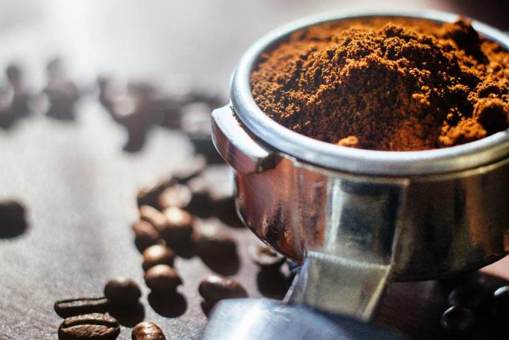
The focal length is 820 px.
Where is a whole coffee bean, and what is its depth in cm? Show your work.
Position in the image: (88, 330)
Edges: (58, 334), (119, 327)
Size in the image = √((119 - 58)² + (334 - 327)²) = 61 px
Real size ≈ 1.1 cm
Depth = focal length · real size / size in the image = 820 · 1.1 / 61 = 14.8 cm
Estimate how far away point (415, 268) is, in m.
0.130
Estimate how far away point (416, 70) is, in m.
0.135
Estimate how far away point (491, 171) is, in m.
0.123
